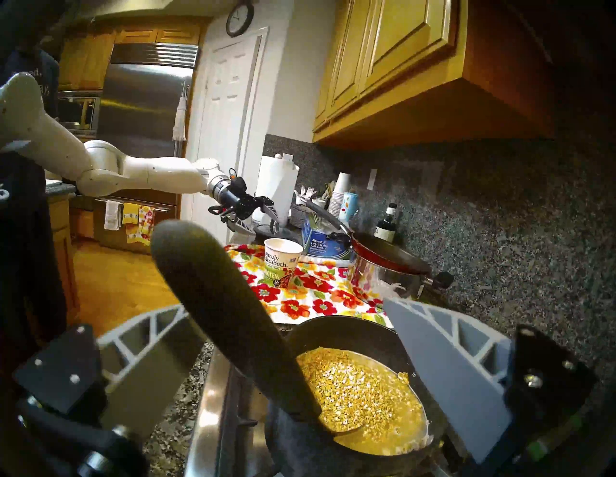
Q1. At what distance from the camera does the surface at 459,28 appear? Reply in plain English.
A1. 0.29 metres.

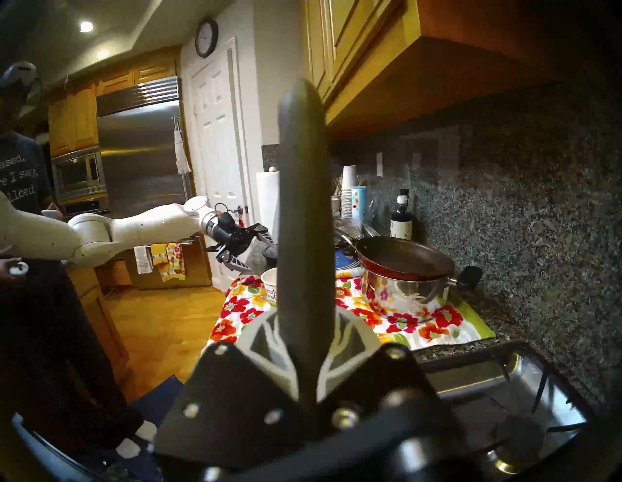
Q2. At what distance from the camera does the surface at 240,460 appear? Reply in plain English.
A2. 0.04 metres.

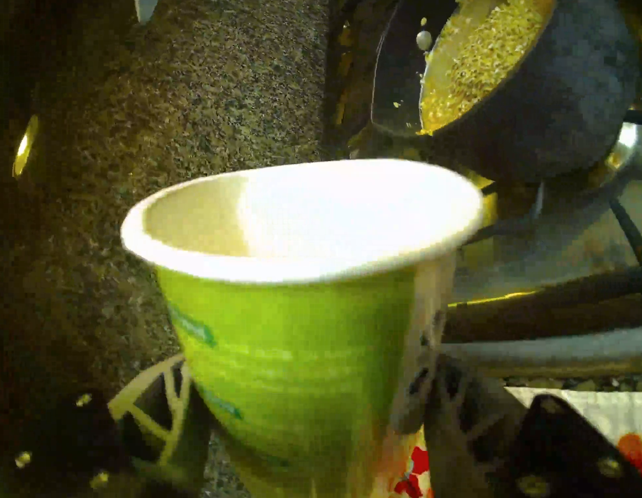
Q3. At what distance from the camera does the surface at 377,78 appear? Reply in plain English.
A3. 0.23 metres.

